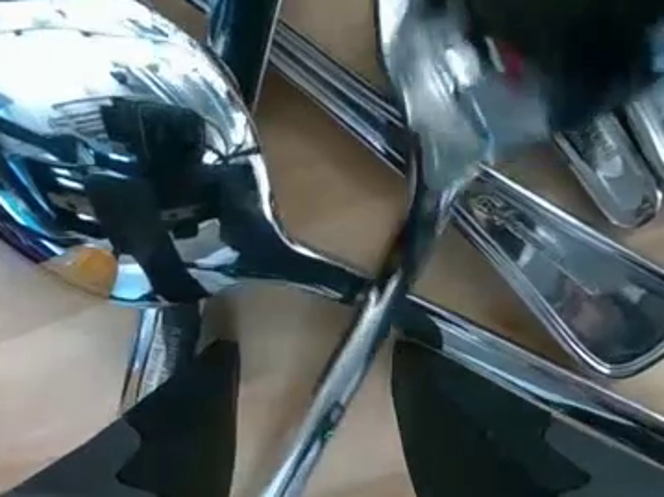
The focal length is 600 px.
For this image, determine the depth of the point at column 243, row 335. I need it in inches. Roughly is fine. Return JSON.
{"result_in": 4}
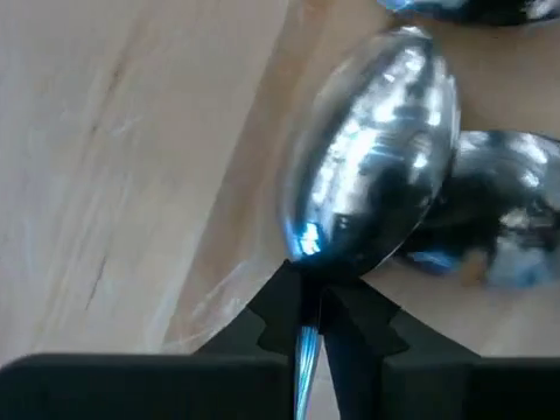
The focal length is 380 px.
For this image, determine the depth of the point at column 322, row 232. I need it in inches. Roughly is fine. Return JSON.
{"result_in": 3}
